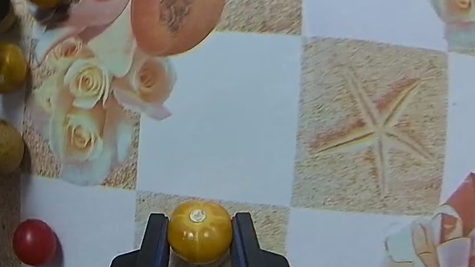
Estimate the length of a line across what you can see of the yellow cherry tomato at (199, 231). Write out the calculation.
Physical size ≈ 2.1 cm
Edges: (196, 264), (203, 200)
Size in pixels = sqrt((203 - 196)^2 + (264 - 200)^2) = 64 px
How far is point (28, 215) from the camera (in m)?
0.163
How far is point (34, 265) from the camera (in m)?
0.146
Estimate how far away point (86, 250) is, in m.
0.155
